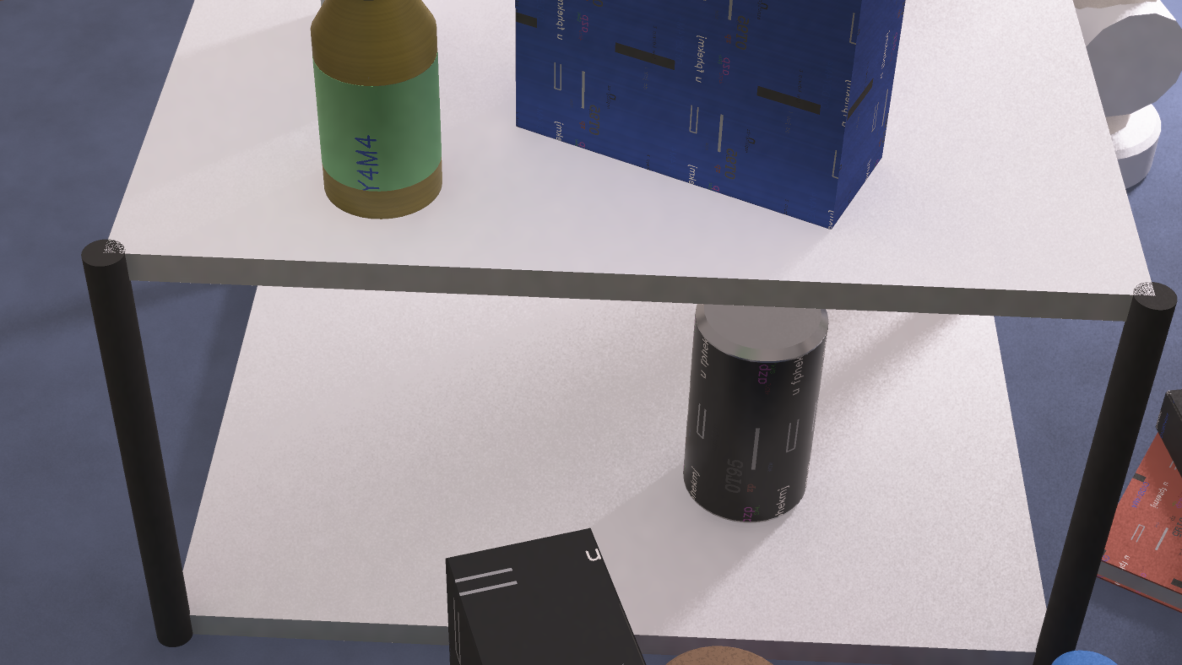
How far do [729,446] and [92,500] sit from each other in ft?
1.128

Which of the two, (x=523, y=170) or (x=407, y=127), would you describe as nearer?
(x=407, y=127)

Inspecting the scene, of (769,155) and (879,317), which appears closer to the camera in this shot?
(769,155)

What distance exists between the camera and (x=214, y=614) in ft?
3.137

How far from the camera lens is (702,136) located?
827mm

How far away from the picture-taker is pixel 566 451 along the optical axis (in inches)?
41.21

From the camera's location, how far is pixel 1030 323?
3.796ft

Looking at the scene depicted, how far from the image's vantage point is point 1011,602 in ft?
3.192

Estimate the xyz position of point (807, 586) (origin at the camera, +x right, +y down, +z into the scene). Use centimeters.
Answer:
(11.0, 12.9, 97.8)

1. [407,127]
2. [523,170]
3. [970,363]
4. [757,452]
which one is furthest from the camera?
[970,363]

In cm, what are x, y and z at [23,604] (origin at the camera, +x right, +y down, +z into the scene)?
(-28.8, 13.8, 97.7)

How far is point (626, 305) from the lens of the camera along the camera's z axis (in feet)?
3.739

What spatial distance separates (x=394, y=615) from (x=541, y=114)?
0.878 ft

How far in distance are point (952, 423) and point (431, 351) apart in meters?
0.298

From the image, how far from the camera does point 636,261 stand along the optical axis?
0.806 metres

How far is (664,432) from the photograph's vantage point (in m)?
1.060

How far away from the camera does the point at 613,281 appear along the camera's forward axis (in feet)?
2.632

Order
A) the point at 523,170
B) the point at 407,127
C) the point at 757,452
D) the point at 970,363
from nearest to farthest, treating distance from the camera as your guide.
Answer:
the point at 407,127, the point at 523,170, the point at 757,452, the point at 970,363

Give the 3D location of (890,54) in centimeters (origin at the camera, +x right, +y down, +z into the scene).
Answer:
(12.7, -11.8, 81.6)

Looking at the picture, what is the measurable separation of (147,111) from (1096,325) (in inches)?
25.09

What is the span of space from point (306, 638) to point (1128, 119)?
0.641 m

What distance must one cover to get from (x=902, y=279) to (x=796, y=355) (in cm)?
13.9

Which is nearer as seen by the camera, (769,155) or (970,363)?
(769,155)
